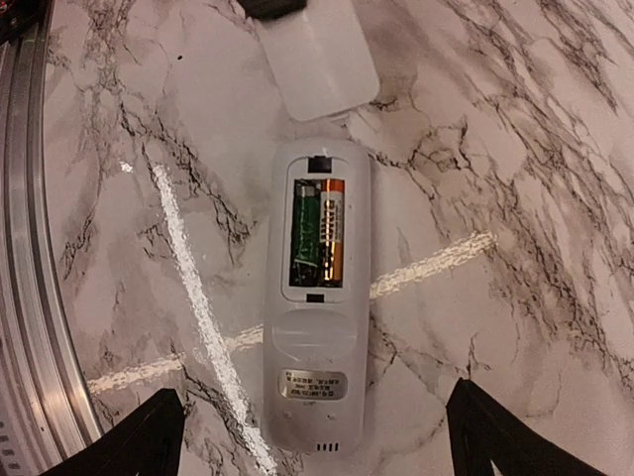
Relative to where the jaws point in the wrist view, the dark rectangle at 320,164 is 5 cm up.
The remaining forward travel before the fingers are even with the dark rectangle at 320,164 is 8 cm.
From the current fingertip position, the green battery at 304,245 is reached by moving 0 cm to the left, 2 cm up and 6 cm forward.
